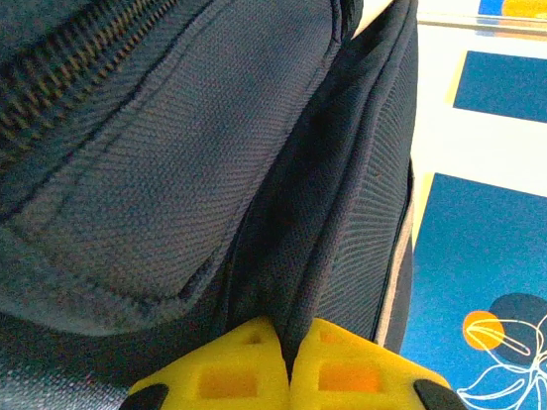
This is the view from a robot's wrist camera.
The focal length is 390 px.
Input: What distance is the point at 109,365 from the camera at? In centimeters, please.
Output: Approx. 7.5 cm
Input: How far from the camera would you say the point at 381,351 is? In centimeters, please.
Output: Approx. 7.4 cm
Input: Which is nearest the camera out of the point at 203,102 and the point at 424,250?
Output: The point at 203,102
Input: Next, the distance between the point at 191,12 and the point at 109,365. In centimeters, please.
Output: Approx. 6.8 cm
Input: The point at 315,391 is how far from the camera? In centimeters, please.
Output: Approx. 6.2 cm
Input: From where this photo was taken, how far away is the point at 516,56? In centimeters, please.
Output: Approx. 59.0 cm
Input: what depth is the point at 191,12 at
In centimeters, please.
Output: Approx. 7.1 cm
Input: Distance, the point at 516,56 to the point at 315,391? In centimeters, please.
Output: Approx. 69.9 cm
